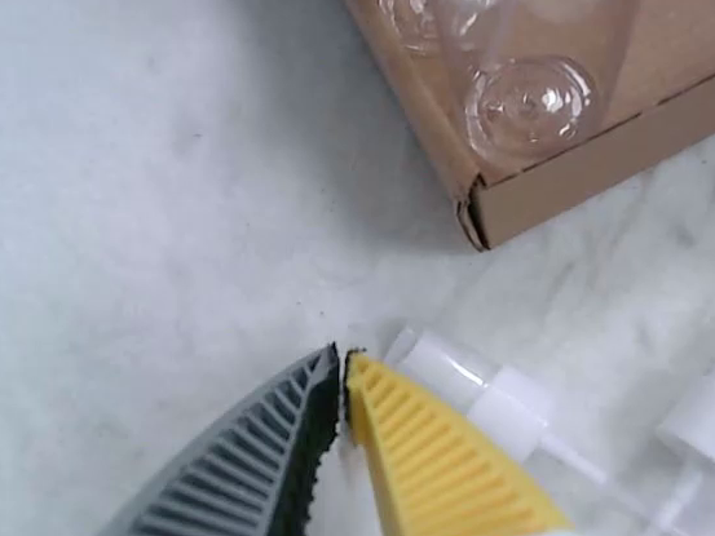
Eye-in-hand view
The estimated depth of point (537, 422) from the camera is 0.151 metres.
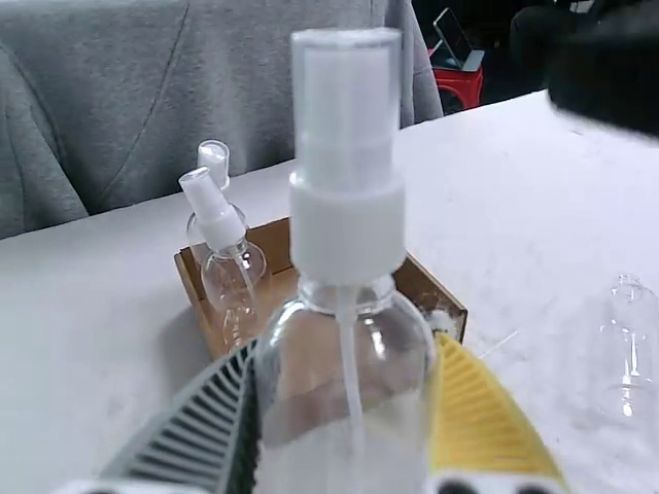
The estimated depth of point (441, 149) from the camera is 0.571 metres.
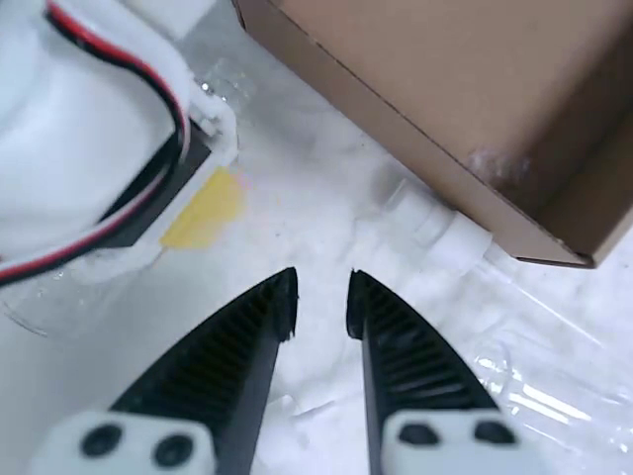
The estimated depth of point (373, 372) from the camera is 0.096 metres.
